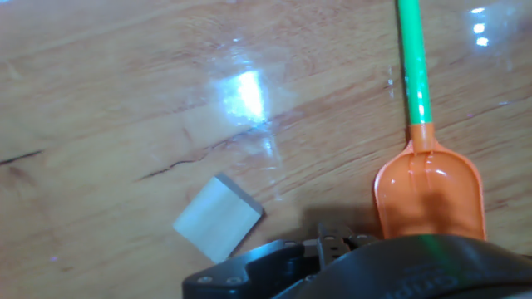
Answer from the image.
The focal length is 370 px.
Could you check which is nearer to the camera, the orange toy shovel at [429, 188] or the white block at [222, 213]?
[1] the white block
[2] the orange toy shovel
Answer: 1
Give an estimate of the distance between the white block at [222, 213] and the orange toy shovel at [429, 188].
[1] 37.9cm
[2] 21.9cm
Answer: 2
